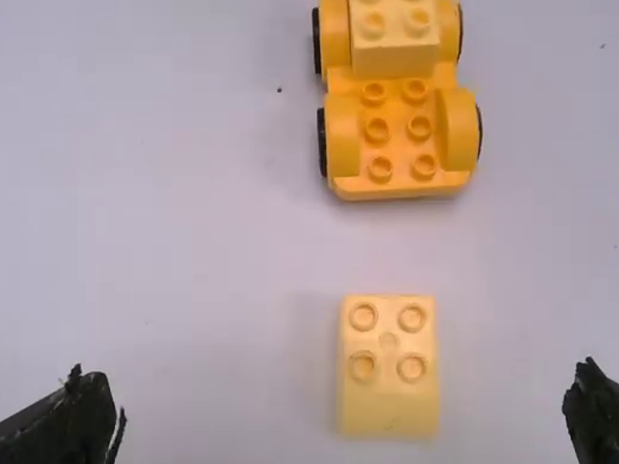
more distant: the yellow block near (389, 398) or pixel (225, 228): Pixel (225, 228)
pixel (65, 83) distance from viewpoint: 8.4 inches
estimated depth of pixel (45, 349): 7.1 inches
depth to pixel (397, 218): 7.3 inches
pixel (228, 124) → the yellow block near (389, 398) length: 5.1 inches
